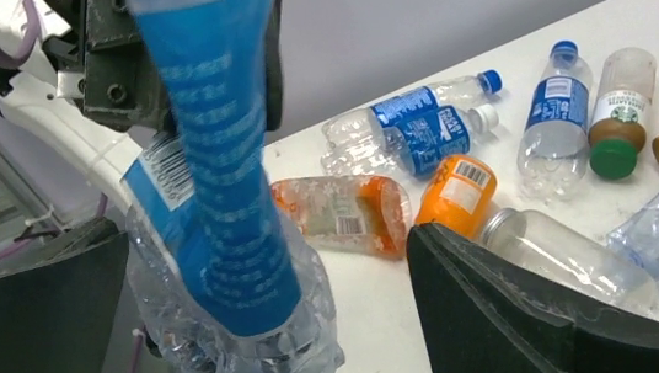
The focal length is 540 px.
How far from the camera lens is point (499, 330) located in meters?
0.097

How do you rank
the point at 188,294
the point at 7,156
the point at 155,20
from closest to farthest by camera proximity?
the point at 155,20 < the point at 188,294 < the point at 7,156

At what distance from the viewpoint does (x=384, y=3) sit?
74.8cm

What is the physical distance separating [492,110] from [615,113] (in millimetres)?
127

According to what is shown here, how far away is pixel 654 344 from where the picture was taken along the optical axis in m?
0.069

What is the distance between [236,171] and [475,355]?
60 millimetres

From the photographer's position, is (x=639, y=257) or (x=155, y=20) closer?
(x=155, y=20)

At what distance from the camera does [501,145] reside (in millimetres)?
651

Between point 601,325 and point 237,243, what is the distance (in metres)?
0.057

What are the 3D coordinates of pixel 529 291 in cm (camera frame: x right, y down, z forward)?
(3.5, 1.8, 9.8)

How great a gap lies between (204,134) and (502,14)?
2.710ft

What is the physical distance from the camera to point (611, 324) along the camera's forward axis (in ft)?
0.270

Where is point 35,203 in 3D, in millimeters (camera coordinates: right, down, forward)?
(-428, 26, 737)

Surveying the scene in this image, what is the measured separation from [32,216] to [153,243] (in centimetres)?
74.3

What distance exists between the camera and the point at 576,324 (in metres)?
0.081

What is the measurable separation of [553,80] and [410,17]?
0.782ft

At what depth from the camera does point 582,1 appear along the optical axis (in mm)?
850

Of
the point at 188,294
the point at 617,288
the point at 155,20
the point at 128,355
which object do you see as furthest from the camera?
the point at 128,355

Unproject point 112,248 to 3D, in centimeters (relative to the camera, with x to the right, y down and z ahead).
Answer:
(-5.6, 1.6, 13.3)

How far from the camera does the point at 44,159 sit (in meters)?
0.718

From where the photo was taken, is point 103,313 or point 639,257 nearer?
point 103,313

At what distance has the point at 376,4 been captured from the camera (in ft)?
2.447
